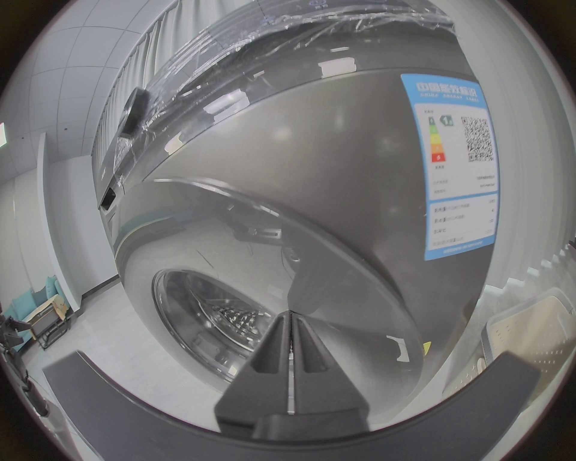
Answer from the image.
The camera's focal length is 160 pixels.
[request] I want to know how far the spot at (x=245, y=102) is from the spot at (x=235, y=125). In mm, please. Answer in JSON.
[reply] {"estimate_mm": 16}
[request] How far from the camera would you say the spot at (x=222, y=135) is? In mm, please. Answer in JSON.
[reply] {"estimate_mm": 87}
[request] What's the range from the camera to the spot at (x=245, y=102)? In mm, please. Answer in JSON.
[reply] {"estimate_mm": 76}
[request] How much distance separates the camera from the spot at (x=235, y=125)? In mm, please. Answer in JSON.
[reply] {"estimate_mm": 84}
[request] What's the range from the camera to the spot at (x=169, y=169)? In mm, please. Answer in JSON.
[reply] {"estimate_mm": 100}
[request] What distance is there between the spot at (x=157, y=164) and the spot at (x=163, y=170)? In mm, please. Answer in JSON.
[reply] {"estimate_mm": 11}
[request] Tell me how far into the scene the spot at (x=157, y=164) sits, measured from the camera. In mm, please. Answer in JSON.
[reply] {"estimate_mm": 103}
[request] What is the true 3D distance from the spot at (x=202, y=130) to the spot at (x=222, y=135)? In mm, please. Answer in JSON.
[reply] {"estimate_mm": 16}
